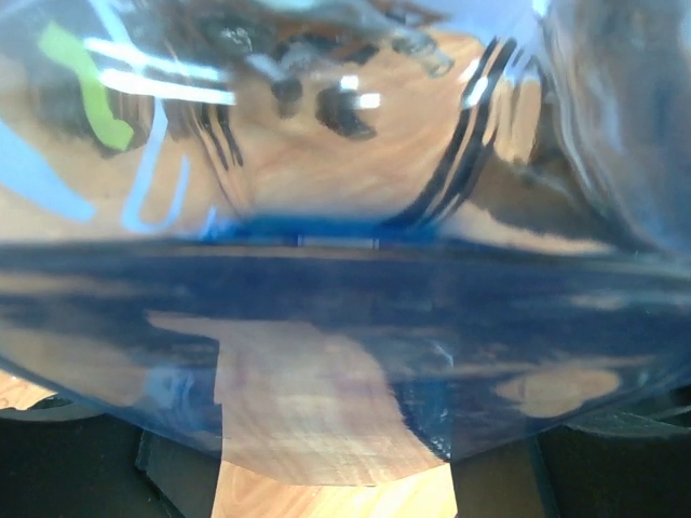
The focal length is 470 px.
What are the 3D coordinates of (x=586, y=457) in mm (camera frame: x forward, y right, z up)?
(57, 30, -25)

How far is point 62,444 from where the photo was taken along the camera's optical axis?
0.184 feet

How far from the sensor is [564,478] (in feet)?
0.205

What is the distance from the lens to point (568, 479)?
0.062m

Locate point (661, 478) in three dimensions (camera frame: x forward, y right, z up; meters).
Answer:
(0.048, 0.033, -0.023)

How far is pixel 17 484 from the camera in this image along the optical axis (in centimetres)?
5.2

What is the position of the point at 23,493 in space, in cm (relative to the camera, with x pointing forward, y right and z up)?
(5.3, -3.8, -2.7)

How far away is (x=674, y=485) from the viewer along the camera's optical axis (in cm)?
4.7

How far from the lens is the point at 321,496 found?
434 millimetres

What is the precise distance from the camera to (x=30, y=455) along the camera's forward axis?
5.2cm

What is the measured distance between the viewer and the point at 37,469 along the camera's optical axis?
0.176 feet

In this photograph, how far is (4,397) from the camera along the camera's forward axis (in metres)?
0.414
